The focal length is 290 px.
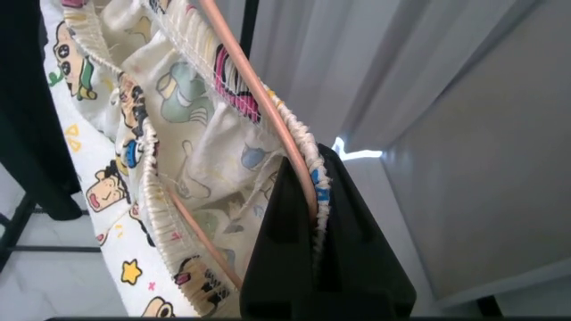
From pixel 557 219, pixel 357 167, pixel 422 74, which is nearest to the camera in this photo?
pixel 557 219

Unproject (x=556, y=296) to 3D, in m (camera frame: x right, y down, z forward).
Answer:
(0.940, 0.474, 0.976)

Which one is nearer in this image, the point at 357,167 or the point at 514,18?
the point at 514,18

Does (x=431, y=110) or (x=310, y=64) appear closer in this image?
(x=310, y=64)

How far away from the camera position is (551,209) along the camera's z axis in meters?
0.919

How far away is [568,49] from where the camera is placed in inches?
35.36

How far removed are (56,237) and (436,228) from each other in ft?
5.144

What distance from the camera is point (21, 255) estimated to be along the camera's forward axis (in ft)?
3.191

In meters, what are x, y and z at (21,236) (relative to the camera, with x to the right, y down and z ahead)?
(-0.934, 0.275, 1.003)

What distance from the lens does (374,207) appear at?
148.8 cm

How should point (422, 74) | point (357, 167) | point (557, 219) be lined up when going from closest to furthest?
1. point (557, 219)
2. point (422, 74)
3. point (357, 167)

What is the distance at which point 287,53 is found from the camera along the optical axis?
1044 millimetres

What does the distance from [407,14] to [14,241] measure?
1.558 meters

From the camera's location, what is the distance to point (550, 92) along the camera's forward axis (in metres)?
0.936

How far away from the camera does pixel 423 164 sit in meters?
1.403

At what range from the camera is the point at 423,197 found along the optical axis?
139.9 cm

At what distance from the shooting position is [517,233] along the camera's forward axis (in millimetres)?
1013

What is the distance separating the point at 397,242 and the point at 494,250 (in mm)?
422

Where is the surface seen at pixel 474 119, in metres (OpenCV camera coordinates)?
(0.783, -0.168, 1.173)

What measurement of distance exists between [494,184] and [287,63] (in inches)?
35.94

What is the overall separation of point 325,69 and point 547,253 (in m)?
0.984

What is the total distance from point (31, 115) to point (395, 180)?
4.984ft
